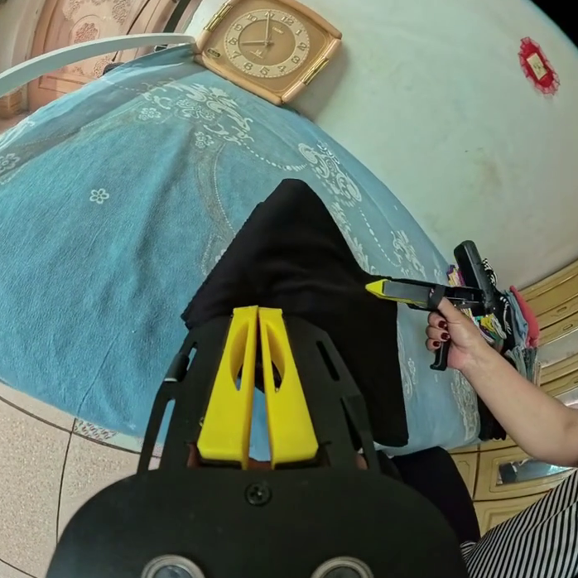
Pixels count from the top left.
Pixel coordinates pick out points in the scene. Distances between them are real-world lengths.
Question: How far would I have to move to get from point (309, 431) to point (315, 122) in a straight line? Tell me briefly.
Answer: Approximately 104.2 centimetres.

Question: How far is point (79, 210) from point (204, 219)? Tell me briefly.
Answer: About 15.2 centimetres, straight-line.

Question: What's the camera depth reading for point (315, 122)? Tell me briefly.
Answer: Close to 81.5 centimetres.

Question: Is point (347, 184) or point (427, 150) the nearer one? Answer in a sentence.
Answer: Point (347, 184) is the nearer one.

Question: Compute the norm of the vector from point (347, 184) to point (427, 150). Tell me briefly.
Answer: Straight line: 54.1 centimetres.

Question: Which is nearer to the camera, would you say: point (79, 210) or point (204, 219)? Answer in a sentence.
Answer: Point (79, 210) sits closer.

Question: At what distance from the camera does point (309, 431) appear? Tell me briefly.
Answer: Depth: 6.3 centimetres.

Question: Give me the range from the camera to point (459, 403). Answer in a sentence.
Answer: I'd estimate 61.2 centimetres.

